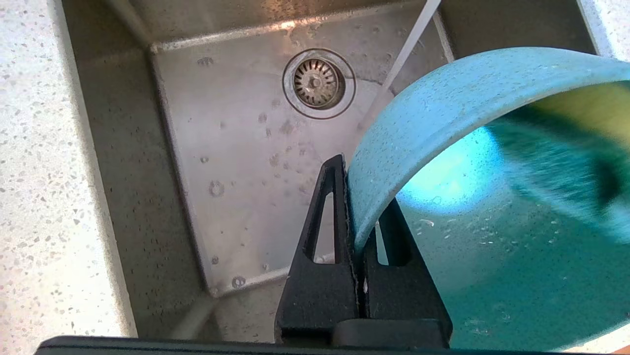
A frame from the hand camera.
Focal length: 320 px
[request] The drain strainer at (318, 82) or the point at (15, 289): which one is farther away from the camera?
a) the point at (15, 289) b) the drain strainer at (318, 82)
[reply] b
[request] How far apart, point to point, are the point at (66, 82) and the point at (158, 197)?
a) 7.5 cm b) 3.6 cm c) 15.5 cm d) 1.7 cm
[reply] c
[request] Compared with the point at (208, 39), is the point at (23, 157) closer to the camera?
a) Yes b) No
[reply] a
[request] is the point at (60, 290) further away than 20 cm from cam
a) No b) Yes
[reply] b
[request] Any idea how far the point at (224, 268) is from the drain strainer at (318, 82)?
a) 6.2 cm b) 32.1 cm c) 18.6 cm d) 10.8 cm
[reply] b
